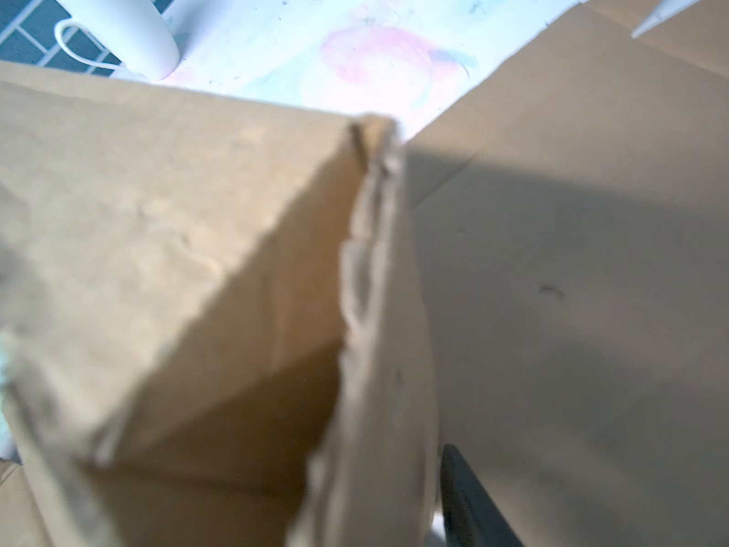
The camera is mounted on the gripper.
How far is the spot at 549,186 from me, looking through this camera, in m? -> The spot at 549,186 sits about 0.198 m away.
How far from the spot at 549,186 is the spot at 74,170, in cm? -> Somewhere around 22.5 cm.
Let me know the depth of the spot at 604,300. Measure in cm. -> Maybe 16.3 cm.
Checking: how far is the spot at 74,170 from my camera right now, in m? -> Roughly 0.067 m.
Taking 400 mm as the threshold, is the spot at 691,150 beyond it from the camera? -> nope
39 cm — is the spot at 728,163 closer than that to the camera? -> yep
